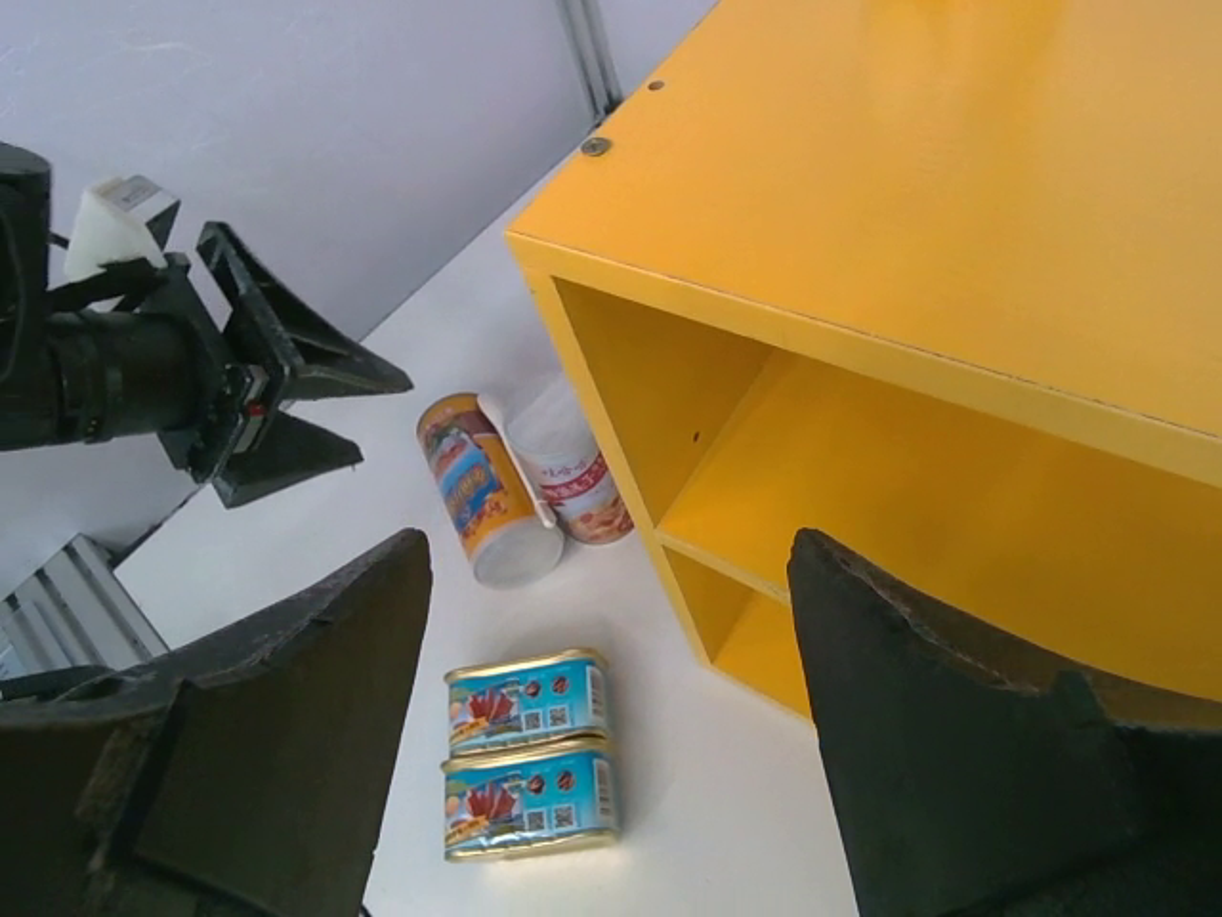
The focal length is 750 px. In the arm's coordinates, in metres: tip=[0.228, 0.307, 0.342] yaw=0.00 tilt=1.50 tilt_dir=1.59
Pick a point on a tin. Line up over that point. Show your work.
Tin: pixel (531, 801)
Going straight down, the gripper lands at: (755, 814)
Error right in the image ≈ -0.115 m
Error up in the image ≈ 0.003 m
Image right, in the arm's axes = (cos(yaw), sin(yaw)) = (cos(0.00), sin(0.00)) = (1.000, 0.000)
Image up, in the arm's axes = (-sin(yaw), cos(yaw)) = (0.000, 1.000)
Move = error right * image right + error up * image up = -0.115 * (1.000, 0.000) + 0.003 * (0.000, 1.000) = (-0.115, 0.003) m
Goal = tip + move = (0.228, 0.307) + (-0.115, 0.003) = (0.113, 0.310) m
Distance to move = sqrt((-0.115)^2 + 0.003^2) = 0.115 m
Lined up to begin with (within 0.02 m)? 0.115 >= 0.02, so no
